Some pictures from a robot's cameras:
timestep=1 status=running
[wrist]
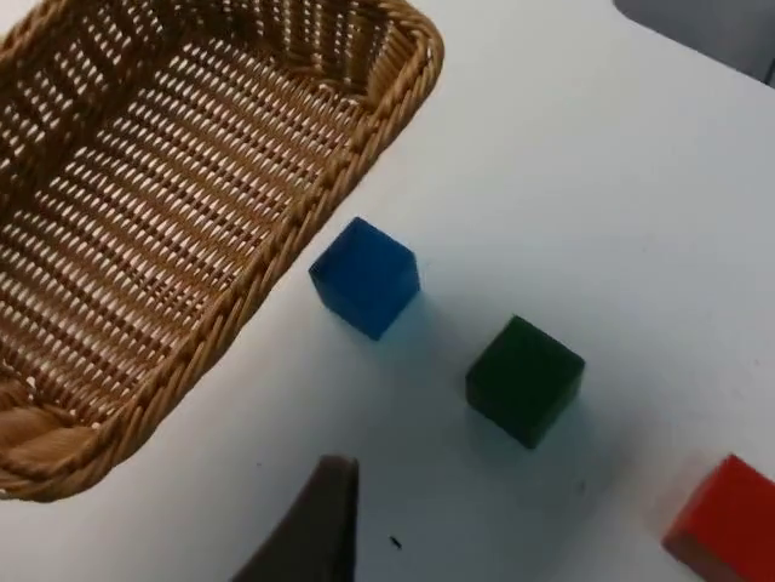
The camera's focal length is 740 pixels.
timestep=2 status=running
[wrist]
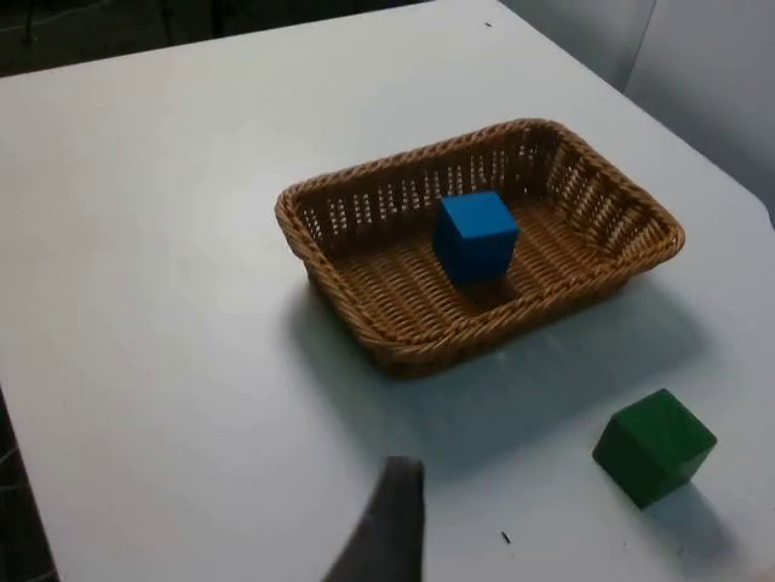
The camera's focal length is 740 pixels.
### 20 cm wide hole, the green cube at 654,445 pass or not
yep

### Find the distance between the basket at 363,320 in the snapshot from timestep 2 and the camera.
approx. 49.4 cm

